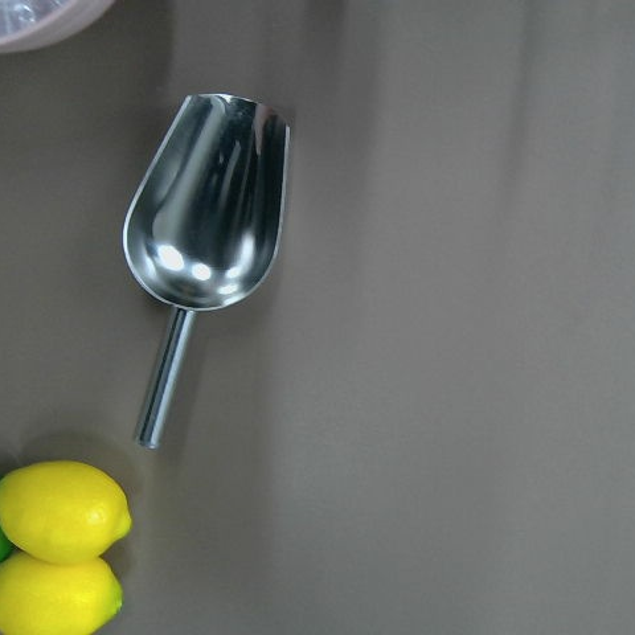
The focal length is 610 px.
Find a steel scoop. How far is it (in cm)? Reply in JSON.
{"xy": [203, 218], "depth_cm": 41.6}
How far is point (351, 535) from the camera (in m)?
0.49
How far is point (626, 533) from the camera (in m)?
0.49
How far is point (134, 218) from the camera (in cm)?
41.9
